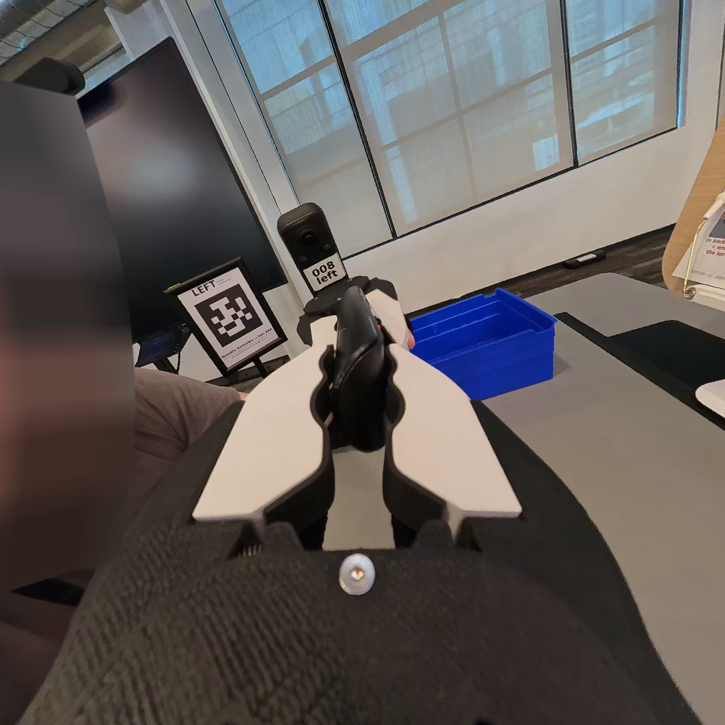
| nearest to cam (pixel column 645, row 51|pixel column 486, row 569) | Pixel column 486, row 569 |
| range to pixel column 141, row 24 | 6.7 feet |
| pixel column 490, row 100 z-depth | 7.7 feet |
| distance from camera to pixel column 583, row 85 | 7.5 feet |
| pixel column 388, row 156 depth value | 8.4 feet |
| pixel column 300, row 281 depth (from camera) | 9.1 feet |
